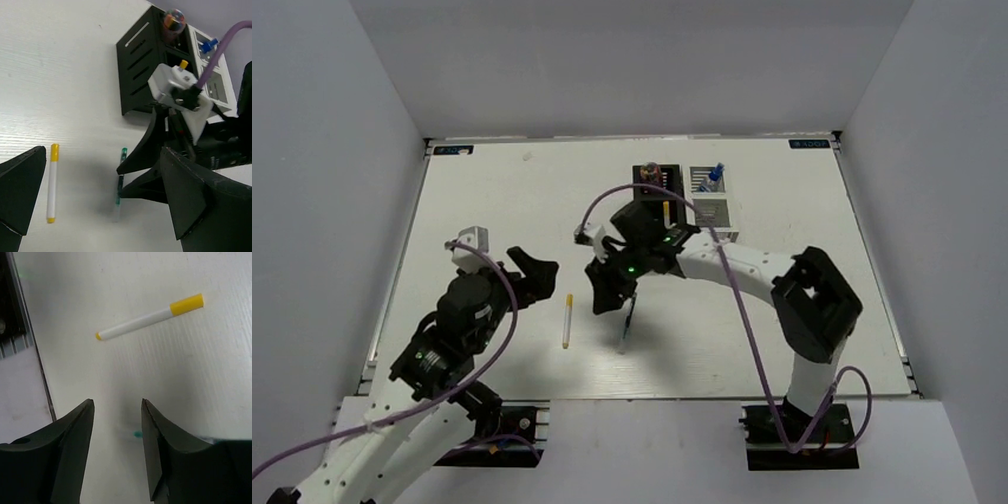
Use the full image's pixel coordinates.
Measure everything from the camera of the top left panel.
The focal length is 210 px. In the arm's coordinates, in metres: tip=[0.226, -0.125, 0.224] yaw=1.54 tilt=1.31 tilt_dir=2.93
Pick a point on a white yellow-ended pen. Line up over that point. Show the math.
White yellow-ended pen: at (53, 181)
Going straight down, the gripper lands at: (29, 180)
Gap right in the image ~ 0.037 m
Gap up in the image ~ 0.002 m
Image right, in the arm's axes = (cos(yaw), sin(yaw)) = (cos(1.54), sin(1.54)) = (0.031, 1.000)
Image up, in the arm's axes = (-sin(yaw), cos(yaw)) = (-1.000, 0.031)
Move = gap right * image right + gap up * image up = 0.037 * (0.031, 1.000) + 0.002 * (-1.000, 0.031) = (-0.001, 0.037) m
New position = tip + move = (0.226, -0.125) + (-0.001, 0.037) = (0.225, -0.088) m
Length of the move = sqrt((-0.001)**2 + 0.037**2) = 0.037 m
Already lined up (within 0.02 m)? 0.037 >= 0.02, so no
